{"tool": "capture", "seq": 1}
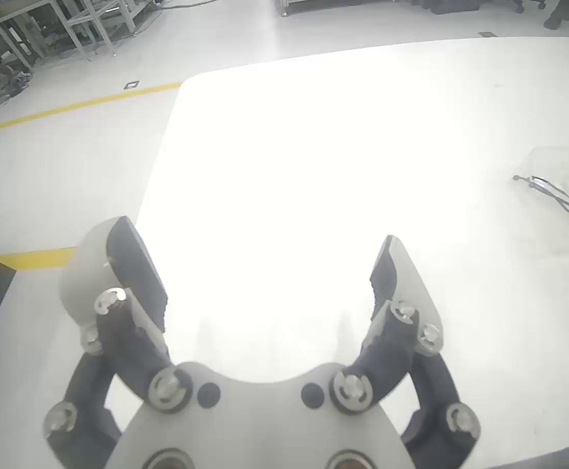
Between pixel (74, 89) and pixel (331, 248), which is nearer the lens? pixel (331, 248)
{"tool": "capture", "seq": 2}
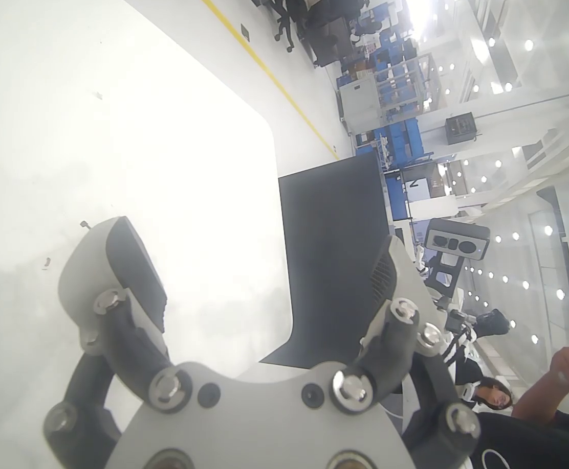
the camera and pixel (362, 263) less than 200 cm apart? Yes.
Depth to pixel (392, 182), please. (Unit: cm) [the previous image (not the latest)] 27.9
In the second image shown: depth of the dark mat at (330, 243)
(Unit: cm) 87.4
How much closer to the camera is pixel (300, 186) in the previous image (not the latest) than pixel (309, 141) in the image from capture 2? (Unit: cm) 302.3
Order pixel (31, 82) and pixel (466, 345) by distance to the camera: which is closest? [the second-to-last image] pixel (466, 345)
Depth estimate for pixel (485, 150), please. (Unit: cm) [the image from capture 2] 489.0
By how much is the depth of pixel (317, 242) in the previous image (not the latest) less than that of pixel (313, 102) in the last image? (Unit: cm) 348.6
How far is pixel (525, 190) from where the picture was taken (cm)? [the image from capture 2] 492.3
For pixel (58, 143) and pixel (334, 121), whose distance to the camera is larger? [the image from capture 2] pixel (334, 121)
